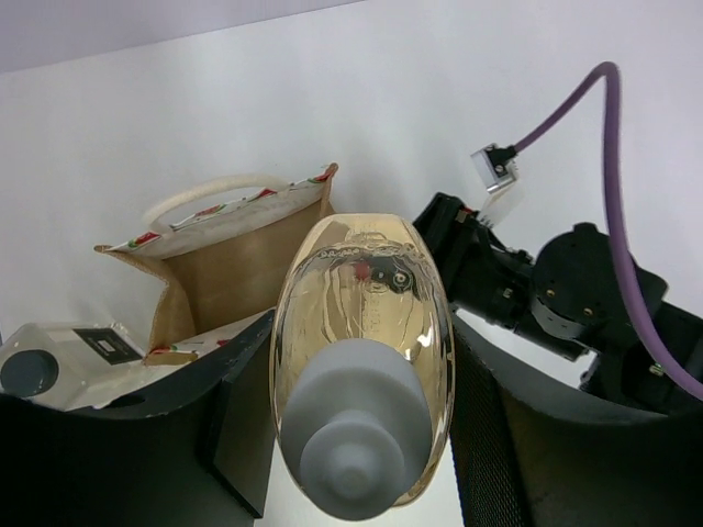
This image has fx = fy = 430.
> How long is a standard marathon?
About 42.2 km
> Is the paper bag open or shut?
The paper bag is open.
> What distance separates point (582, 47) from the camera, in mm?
Close to 599 millimetres.
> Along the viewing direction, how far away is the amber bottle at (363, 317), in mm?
The depth is 106 millimetres.
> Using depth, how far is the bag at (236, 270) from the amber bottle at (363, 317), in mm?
approx 440 millimetres
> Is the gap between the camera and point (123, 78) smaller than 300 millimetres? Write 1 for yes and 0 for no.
0
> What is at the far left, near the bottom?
It is a clear bottle with a dark cap, lying on its side.
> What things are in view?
An amber bottle with a grey cap, a paper bag, a clear bottle, black gripper jaws, and a black robot arm with a purple cable are in view.
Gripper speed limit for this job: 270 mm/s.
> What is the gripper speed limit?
270 mm/s
